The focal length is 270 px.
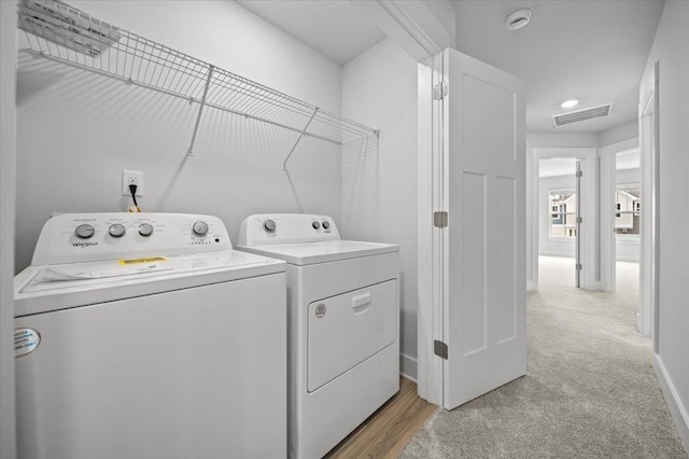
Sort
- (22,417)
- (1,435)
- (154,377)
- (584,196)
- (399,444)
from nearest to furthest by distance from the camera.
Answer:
(1,435) < (22,417) < (154,377) < (399,444) < (584,196)

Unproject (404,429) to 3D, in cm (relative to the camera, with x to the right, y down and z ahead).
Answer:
(29, 96, 132)

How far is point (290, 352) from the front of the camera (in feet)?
3.60

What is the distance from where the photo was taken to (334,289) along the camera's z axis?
1.17 m

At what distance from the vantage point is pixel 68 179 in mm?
1133

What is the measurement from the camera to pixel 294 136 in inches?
75.7

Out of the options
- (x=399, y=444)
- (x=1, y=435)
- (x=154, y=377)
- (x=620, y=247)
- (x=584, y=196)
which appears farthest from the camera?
(x=620, y=247)

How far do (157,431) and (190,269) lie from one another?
0.44 metres

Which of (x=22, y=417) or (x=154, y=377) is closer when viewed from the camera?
(x=22, y=417)

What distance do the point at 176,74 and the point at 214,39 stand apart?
13.2 inches

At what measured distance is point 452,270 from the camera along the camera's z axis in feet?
4.70

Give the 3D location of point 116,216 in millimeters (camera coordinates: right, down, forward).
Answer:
(-926, -55, 1107)

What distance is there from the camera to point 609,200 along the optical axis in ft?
12.6

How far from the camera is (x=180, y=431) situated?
2.54ft

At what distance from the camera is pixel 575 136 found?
410cm

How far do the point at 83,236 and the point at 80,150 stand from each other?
420 millimetres

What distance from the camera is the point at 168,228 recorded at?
121cm

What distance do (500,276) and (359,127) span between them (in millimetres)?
1418

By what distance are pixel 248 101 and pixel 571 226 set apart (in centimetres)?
932

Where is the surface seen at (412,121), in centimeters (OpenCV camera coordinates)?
(44, -70, 177)

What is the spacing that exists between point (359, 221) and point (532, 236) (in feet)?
11.1

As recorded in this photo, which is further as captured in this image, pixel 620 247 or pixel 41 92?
pixel 620 247

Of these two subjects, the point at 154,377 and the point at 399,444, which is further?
the point at 399,444
